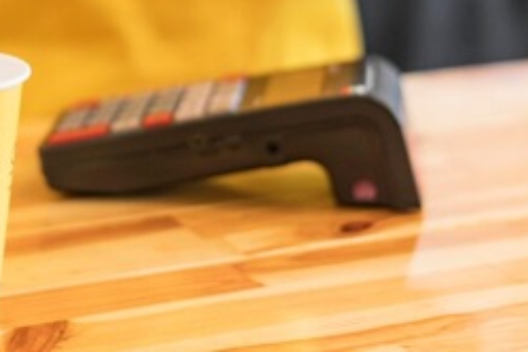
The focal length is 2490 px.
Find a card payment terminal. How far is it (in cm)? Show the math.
Pixel: (243, 133)
Edges: (41, 146), (400, 125)
Size in the image = √((400 − 41)² + (146 − 125)²) = 360 px
Real size ≈ 18.5 cm
Distance from the camera = focal length × real size ÷ size in the image = 2490 × 18.5 ÷ 360 = 128.0 cm
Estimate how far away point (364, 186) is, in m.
1.269
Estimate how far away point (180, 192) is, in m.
1.306
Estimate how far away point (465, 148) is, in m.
1.389
